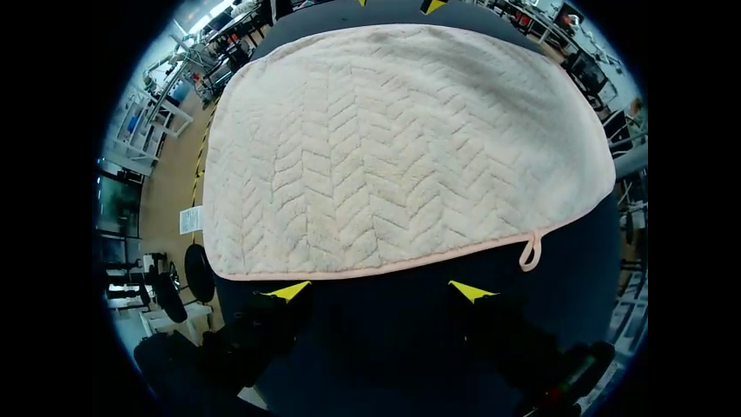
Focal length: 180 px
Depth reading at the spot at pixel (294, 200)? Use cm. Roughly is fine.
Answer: 14
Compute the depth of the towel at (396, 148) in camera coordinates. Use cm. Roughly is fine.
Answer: 14
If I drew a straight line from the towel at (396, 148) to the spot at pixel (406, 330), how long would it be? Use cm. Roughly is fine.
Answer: 14
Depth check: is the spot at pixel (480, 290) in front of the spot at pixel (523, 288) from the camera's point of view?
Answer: Yes
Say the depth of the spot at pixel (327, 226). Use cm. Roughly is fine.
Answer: 13
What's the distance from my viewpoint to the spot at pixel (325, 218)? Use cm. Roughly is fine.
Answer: 13
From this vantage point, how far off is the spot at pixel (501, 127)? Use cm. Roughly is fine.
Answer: 14
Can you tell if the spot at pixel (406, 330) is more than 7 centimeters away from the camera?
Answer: Yes
